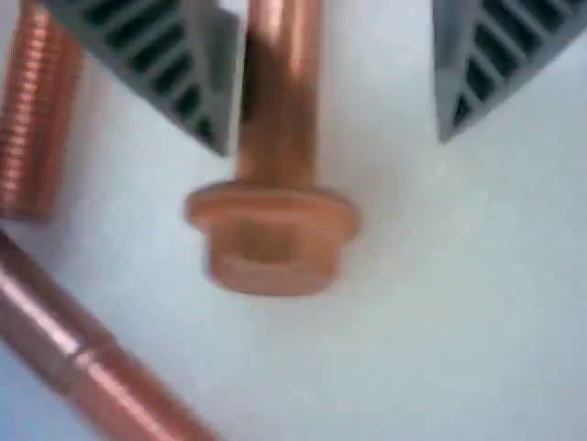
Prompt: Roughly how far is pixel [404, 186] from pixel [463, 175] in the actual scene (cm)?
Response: 1.8 cm

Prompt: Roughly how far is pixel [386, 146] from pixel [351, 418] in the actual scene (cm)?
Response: 9.1 cm

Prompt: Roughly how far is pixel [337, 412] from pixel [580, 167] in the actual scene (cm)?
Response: 10.9 cm

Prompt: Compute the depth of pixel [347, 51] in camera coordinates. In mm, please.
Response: 109 mm

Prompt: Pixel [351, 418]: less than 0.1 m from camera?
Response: no

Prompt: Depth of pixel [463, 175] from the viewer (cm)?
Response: 12.3 cm

